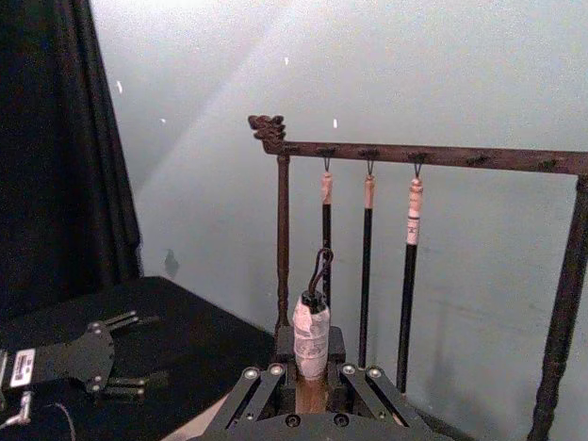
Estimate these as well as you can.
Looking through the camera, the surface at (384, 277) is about 47 centimeters away.
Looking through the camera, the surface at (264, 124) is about 38 centimeters away.
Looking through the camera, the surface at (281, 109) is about 52 centimeters away.
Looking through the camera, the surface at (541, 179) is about 33 centimeters away.
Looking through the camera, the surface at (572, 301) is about 23 centimeters away.
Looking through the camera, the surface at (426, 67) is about 37 centimeters away.
